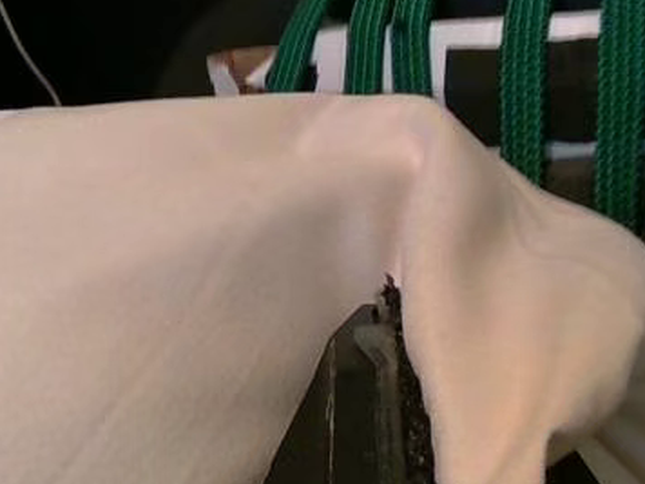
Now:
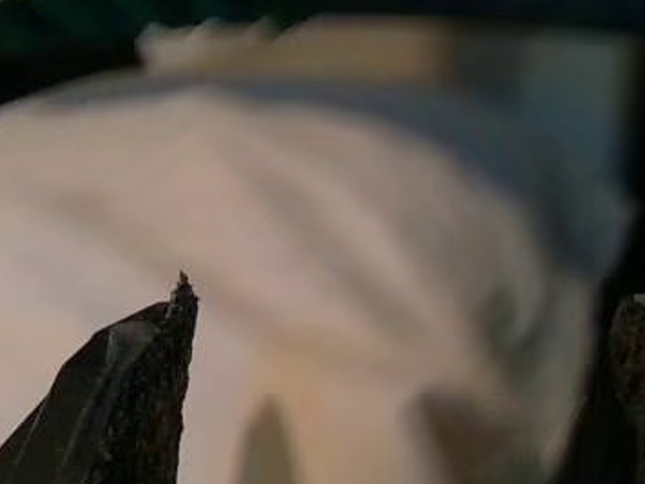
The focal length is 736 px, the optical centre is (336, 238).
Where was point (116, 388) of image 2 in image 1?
on the gripper
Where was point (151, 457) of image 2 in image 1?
on the gripper
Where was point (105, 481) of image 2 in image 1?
on the gripper
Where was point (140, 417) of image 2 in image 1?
on the gripper
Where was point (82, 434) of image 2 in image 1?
on the gripper
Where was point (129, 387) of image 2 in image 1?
on the gripper
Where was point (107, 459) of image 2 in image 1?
on the gripper
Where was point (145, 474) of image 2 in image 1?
on the gripper
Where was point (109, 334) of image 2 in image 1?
on the gripper
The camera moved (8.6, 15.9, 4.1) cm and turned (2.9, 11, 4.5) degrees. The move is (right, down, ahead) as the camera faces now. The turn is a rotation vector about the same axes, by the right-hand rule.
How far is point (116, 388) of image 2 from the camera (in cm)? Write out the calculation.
In image 1: it moves with the camera, so can't triangulate
Depth ≈ 8.1 cm
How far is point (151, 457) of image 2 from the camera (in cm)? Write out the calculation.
In image 1: it moves with the camera, so can't triangulate
Depth ≈ 8.8 cm
